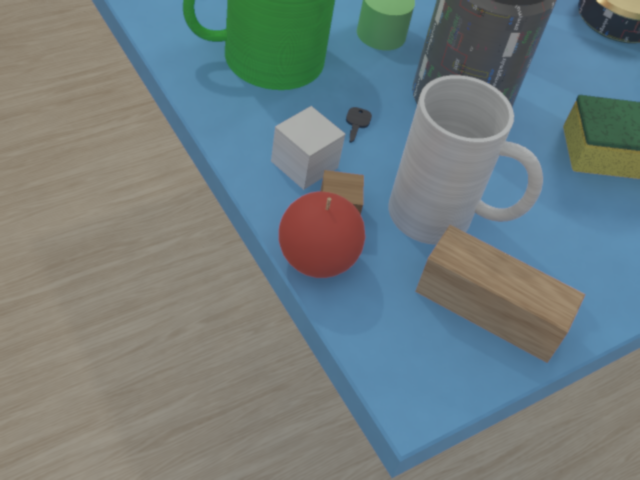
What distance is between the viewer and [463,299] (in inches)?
23.01

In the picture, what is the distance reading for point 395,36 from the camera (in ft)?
2.503

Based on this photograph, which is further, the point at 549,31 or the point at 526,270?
the point at 549,31

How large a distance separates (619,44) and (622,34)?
0.039ft

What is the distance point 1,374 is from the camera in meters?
1.431

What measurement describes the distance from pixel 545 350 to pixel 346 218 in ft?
0.533

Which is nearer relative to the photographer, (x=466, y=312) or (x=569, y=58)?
(x=466, y=312)

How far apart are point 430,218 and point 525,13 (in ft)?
0.545

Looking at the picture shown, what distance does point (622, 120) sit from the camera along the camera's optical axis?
0.696 meters

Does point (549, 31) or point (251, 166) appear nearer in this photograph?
point (251, 166)

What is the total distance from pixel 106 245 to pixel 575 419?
930 millimetres

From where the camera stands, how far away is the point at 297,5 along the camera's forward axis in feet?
2.150

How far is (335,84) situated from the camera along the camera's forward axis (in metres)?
0.736

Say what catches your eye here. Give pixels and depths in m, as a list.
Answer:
- block (499,293): 0.564 m
- mug (455,163): 0.569 m

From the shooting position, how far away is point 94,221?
5.437 feet

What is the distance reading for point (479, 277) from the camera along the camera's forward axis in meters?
0.570

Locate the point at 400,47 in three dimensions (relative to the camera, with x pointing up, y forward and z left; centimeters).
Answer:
(17.7, 77.9, -7.4)

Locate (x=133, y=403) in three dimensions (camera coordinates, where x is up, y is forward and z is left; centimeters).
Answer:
(-27.6, 143.0, 31.5)
